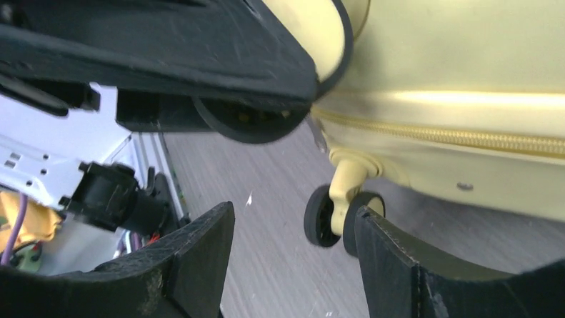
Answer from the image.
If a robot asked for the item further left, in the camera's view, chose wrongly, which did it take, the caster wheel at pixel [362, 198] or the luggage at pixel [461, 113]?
the luggage

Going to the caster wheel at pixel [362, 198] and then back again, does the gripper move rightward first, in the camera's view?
yes

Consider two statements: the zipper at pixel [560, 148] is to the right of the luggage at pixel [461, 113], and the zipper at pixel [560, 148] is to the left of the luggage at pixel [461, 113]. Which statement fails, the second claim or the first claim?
the second claim

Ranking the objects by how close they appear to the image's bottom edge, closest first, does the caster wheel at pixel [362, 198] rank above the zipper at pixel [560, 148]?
yes

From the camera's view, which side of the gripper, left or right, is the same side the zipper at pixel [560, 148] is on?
right

